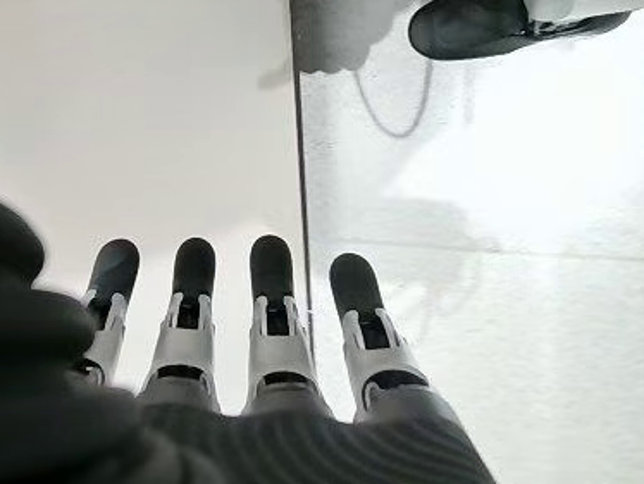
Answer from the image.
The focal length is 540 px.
(1) Depth estimate for the spot at <443, 257>, please.
(A) 63.3 cm
(B) 34.4 cm
Solution: A
(2) please estimate depth for the spot at <414, 95>
(A) 58.7 cm
(B) 90.7 cm
Solution: A
(3) How far back from the lens is the spot at <519, 378>?
(A) 131.3 cm
(B) 32.6 cm
(C) 65.4 cm
(D) 263.5 cm
Solution: C
(4) I'd like the distance from the camera to the spot at <600, 49>.
(A) 54.2 cm
(B) 208.5 cm
(C) 106.3 cm
(D) 27.6 cm
Solution: A
